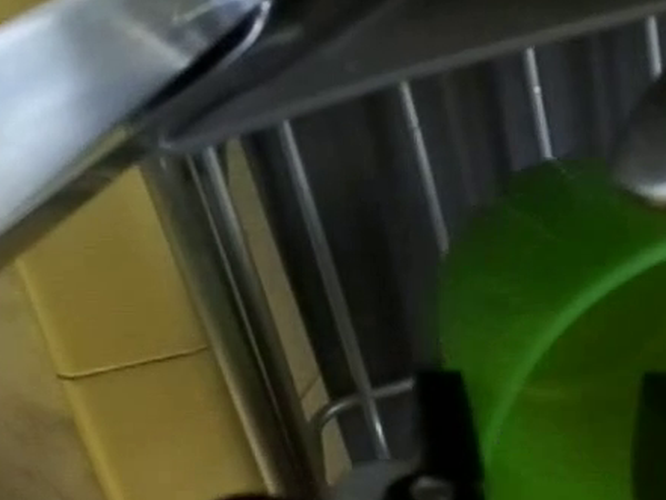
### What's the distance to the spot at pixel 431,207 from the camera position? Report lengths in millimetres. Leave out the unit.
292

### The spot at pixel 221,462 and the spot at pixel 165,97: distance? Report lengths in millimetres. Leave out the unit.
227

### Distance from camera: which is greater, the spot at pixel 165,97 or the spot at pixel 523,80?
spot at pixel 523,80

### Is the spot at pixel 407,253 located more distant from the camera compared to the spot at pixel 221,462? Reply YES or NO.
NO.

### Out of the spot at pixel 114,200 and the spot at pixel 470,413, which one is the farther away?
spot at pixel 114,200

